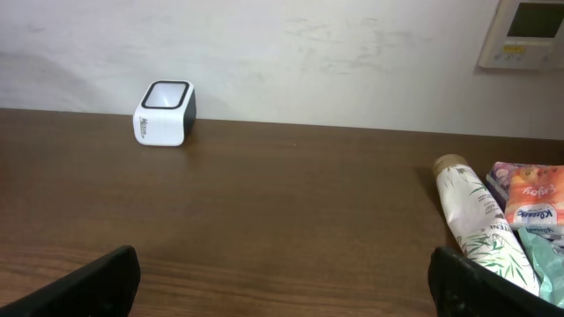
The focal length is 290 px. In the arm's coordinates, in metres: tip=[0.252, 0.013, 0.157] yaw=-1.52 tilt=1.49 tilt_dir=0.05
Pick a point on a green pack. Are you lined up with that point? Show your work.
Green pack: pixel (542, 246)
Going straight down, the gripper lands: below the picture
Gap right in the picture ≈ 0.269 m
Gap up in the picture ≈ 0.142 m
Picture right, in the arm's axes = (cos(yaw), sin(yaw)) = (cos(-1.52), sin(-1.52)) = (0.051, -0.999)
Picture up, in the arm's axes = (-sin(yaw), cos(yaw)) = (0.999, 0.051)
Move = gap right · picture right + gap up · picture up = 0.269 · (0.051, -0.999) + 0.142 · (0.999, 0.051) = (0.156, -0.261) m
Target = tip + move = (0.252, 0.013) + (0.156, -0.261) = (0.408, -0.248) m
Length of the move = √(0.156² + (-0.261)²) = 0.304 m
Lined up (within 0.02 m)? 0.304 ≥ 0.02, so no
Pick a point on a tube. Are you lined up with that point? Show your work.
Tube: pixel (480, 224)
Going straight down, the gripper lands: below the picture
Gap right in the picture ≈ 0.226 m
Gap up in the picture ≈ 0.174 m
Picture right, in the arm's axes = (cos(yaw), sin(yaw)) = (cos(-1.52), sin(-1.52)) = (0.051, -0.999)
Picture up, in the arm's axes = (-sin(yaw), cos(yaw)) = (0.999, 0.051)
Move = gap right · picture right + gap up · picture up = 0.226 · (0.051, -0.999) + 0.174 · (0.999, 0.051) = (0.185, -0.217) m
Target = tip + move = (0.252, 0.013) + (0.185, -0.217) = (0.437, -0.204) m
Length of the move = √(0.185² + (-0.217)²) = 0.285 m
Lined up (within 0.02 m)? 0.285 ≥ 0.02, so no
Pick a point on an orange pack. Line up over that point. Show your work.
Orange pack: pixel (533, 204)
Going straight down, the gripper lands: below the picture
Gap right in the picture ≈ 0.282 m
Gap up in the picture ≈ 0.182 m
Picture right, in the arm's axes = (cos(yaw), sin(yaw)) = (cos(-1.52), sin(-1.52)) = (0.051, -0.999)
Picture up, in the arm's axes = (-sin(yaw), cos(yaw)) = (0.999, 0.051)
Move = gap right · picture right + gap up · picture up = 0.282 · (0.051, -0.999) + 0.182 · (0.999, 0.051) = (0.196, -0.272) m
Target = tip + move = (0.252, 0.013) + (0.196, -0.272) = (0.448, -0.259) m
Length of the move = √(0.196² + (-0.272)²) = 0.335 m
Lined up before the move (within 0.02 m)? 0.335 ≥ 0.02, so no
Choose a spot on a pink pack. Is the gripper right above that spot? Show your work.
Pink pack: pixel (520, 173)
Going straight down, the gripper lands: below the picture
Gap right in the picture ≈ 0.302 m
Gap up in the picture ≈ 0.234 m
Picture right, in the arm's axes = (cos(yaw), sin(yaw)) = (cos(-1.52), sin(-1.52)) = (0.051, -0.999)
Picture up, in the arm's axes = (-sin(yaw), cos(yaw)) = (0.999, 0.051)
Move = gap right · picture right + gap up · picture up = 0.302 · (0.051, -0.999) + 0.234 · (0.999, 0.051) = (0.249, -0.290) m
Target = tip + move = (0.252, 0.013) + (0.249, -0.290) = (0.501, -0.277) m
Length of the move = √(0.249² + (-0.290)²) = 0.382 m
Lined up (within 0.02 m)? 0.382 ≥ 0.02, so no
